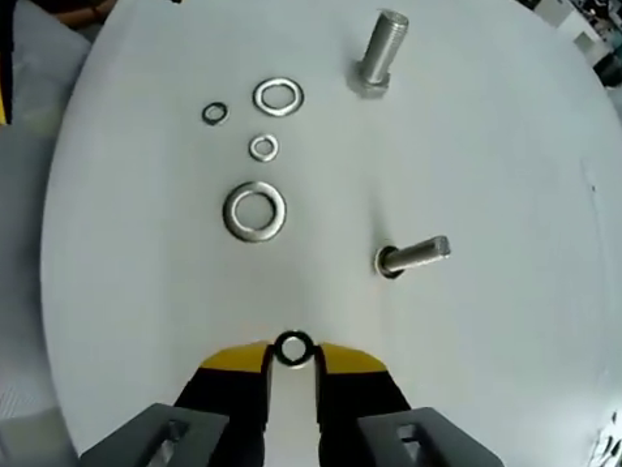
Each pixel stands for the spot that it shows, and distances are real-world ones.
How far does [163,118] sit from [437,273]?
0.685 feet

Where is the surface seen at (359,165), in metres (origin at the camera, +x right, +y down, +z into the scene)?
(0.031, -0.043, 0.169)

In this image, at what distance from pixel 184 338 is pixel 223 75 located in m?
0.180

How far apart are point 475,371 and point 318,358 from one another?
0.432 ft

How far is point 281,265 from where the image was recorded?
0.150m

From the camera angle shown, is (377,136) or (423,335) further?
(377,136)

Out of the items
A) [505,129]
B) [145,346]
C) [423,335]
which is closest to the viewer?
[145,346]

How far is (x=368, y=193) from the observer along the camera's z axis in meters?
0.166

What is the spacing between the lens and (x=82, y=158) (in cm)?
14.6

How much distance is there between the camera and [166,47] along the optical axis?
17.4 cm

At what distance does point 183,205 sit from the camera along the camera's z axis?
0.150m

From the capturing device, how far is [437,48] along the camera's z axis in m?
0.212

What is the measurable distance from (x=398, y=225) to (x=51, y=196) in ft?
0.812

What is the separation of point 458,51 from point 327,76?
0.170m

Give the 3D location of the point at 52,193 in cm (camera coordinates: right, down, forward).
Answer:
(-19.1, -2.8, 13.8)

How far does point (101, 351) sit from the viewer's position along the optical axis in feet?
0.406

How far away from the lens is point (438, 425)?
5.3cm

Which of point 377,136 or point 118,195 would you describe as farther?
point 377,136

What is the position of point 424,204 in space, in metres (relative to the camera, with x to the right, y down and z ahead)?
(0.074, -0.018, 0.170)

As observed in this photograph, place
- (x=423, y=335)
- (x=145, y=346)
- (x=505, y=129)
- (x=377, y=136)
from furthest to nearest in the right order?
(x=505, y=129)
(x=377, y=136)
(x=423, y=335)
(x=145, y=346)

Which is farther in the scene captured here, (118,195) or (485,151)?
(485,151)

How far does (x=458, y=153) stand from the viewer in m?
0.184

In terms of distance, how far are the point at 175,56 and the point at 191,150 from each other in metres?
0.099
